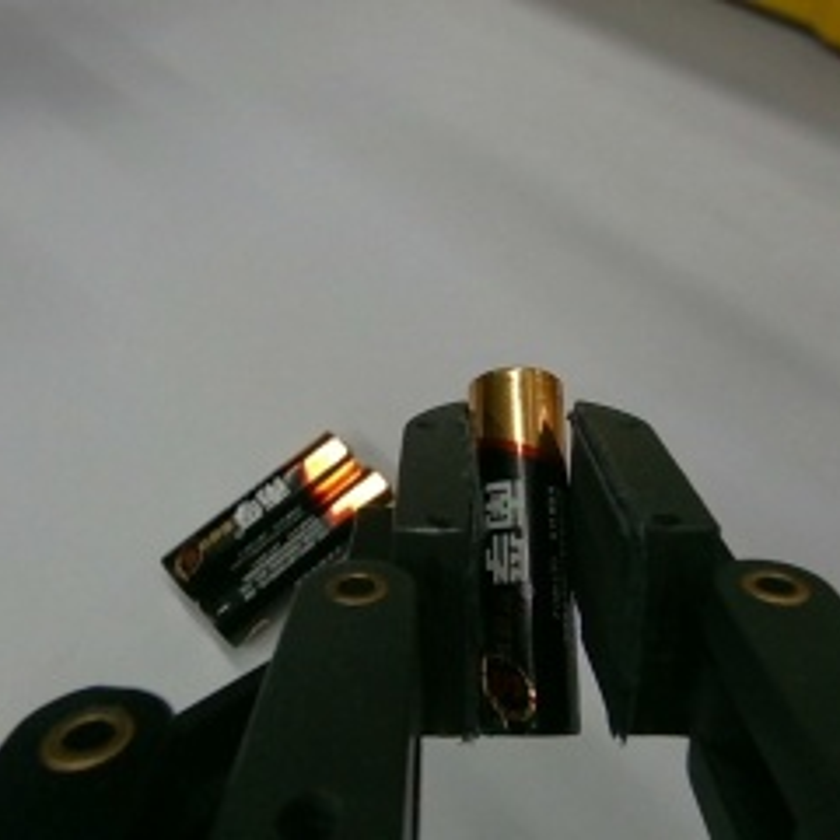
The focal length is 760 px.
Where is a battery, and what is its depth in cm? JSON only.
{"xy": [526, 635], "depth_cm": 8.7}
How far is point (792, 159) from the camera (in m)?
0.238
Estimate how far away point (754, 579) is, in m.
0.071
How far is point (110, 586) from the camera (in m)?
0.180
